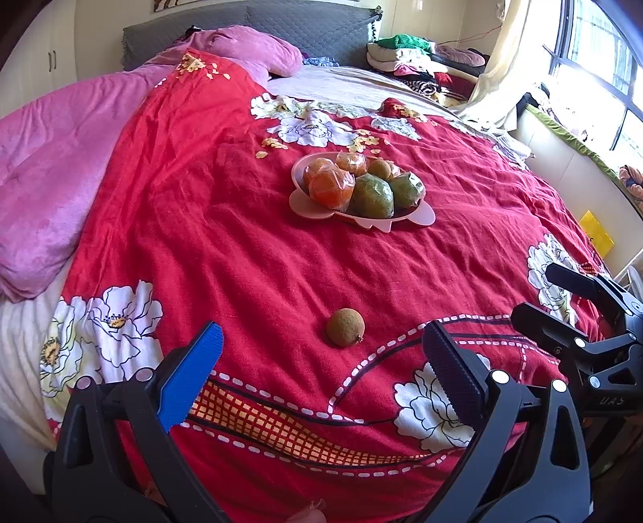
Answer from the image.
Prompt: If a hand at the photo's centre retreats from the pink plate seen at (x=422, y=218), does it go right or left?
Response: left

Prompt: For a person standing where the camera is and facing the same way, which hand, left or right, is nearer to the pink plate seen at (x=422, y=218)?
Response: right

